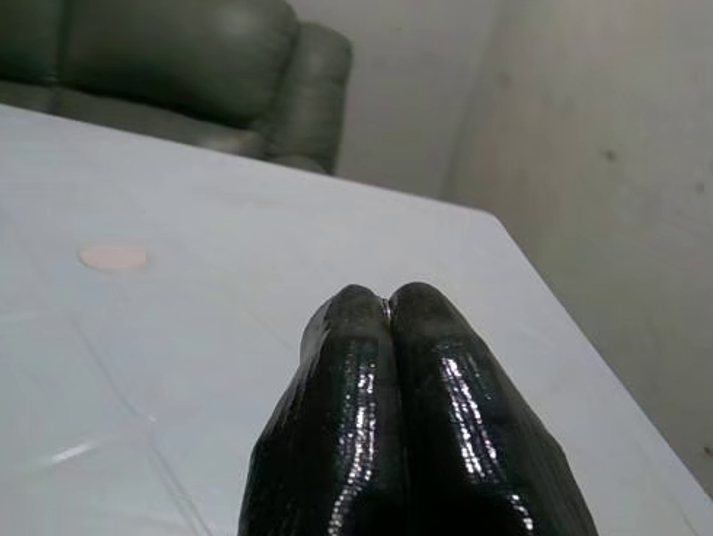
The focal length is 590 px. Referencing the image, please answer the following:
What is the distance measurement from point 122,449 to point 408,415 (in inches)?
8.63

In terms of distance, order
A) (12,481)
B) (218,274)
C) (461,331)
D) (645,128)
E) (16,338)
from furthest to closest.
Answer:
1. (645,128)
2. (218,274)
3. (16,338)
4. (12,481)
5. (461,331)

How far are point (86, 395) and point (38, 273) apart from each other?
0.135m

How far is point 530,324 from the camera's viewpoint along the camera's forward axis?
1.608 ft

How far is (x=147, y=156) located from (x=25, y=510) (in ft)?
2.203

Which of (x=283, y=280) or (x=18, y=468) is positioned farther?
(x=283, y=280)

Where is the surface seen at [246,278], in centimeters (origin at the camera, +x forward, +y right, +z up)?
(43.9, -8.2, -0.8)

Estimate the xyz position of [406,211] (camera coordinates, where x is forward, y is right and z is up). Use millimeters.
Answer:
(760, 64, 72)

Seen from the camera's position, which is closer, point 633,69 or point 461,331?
point 461,331

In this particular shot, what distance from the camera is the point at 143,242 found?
452 millimetres

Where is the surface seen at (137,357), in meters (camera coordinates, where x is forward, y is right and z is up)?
(0.314, -0.118, -0.048)

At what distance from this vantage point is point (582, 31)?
3.116ft

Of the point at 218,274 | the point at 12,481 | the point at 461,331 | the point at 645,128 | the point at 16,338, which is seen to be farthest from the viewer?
the point at 645,128

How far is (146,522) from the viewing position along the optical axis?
0.220 meters

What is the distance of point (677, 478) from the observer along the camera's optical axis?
0.339 m

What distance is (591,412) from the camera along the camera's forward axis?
1.249 ft

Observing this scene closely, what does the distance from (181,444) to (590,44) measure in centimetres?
88.7

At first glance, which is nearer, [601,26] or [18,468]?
[18,468]

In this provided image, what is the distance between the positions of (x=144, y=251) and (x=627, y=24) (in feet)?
2.386

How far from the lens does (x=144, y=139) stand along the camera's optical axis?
853mm

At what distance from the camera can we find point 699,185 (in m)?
0.627

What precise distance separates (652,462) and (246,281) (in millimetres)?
286

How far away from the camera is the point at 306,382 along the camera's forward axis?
70mm
